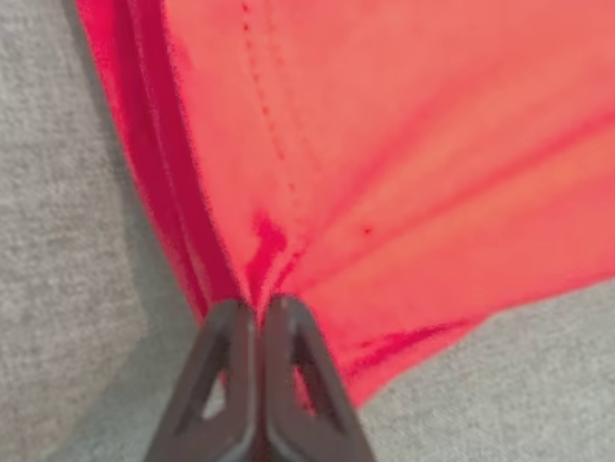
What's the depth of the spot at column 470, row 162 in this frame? 6.4 in.
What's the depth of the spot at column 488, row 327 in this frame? 6.5 in.
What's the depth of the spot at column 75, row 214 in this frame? 4.6 in.
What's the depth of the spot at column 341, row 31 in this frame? 5.9 in.
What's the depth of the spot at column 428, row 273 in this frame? 6.1 in.
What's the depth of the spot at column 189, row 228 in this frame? 4.8 in.
